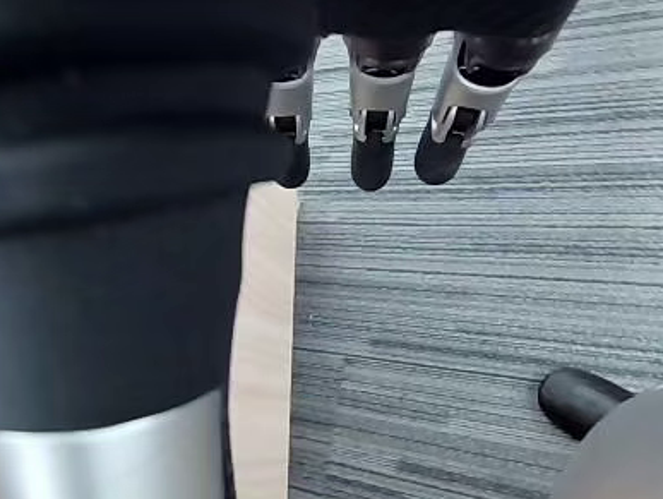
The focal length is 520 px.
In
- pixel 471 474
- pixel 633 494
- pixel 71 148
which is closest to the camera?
pixel 71 148

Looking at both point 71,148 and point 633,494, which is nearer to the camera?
point 71,148

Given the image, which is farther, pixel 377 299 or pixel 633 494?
pixel 377 299

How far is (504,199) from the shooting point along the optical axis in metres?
0.672

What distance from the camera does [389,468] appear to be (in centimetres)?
61.2

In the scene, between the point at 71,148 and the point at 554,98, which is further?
the point at 554,98

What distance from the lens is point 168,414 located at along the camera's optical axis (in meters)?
0.054

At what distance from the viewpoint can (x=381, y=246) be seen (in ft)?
2.348

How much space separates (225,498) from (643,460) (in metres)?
0.159

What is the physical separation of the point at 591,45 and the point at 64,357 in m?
0.774

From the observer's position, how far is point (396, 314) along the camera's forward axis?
0.676 m

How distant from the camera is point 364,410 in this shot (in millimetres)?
649

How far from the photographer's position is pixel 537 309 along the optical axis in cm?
61.5

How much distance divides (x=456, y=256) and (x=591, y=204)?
0.160 m

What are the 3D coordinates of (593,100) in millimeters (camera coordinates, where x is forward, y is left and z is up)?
(668, -313, 176)

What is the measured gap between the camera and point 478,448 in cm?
58.5

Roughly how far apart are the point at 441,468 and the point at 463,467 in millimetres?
26

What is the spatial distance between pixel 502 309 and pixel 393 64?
54.3 centimetres

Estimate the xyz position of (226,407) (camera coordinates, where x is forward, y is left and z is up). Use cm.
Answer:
(6.5, 1.4, -2.1)

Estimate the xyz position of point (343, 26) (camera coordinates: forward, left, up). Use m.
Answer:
(0.080, -0.002, 0.032)

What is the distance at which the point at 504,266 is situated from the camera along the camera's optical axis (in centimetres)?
64.5

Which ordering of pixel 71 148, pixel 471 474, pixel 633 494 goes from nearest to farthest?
pixel 71 148
pixel 633 494
pixel 471 474

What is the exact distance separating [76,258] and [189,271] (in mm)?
11
